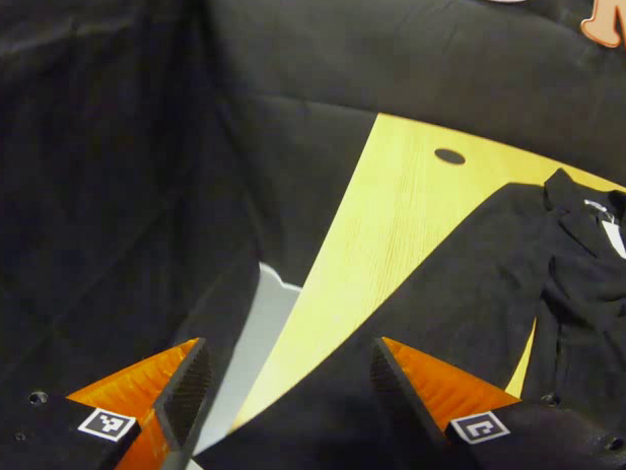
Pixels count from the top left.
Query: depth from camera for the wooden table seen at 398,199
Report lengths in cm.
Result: 37.1 centimetres.
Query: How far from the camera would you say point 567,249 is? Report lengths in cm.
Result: 27.0 centimetres.
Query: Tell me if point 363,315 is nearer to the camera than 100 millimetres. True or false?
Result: False.
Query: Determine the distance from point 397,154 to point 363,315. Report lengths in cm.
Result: 31.4 centimetres.
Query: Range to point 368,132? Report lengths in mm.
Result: 658 millimetres.
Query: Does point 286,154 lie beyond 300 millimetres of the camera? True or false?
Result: True.
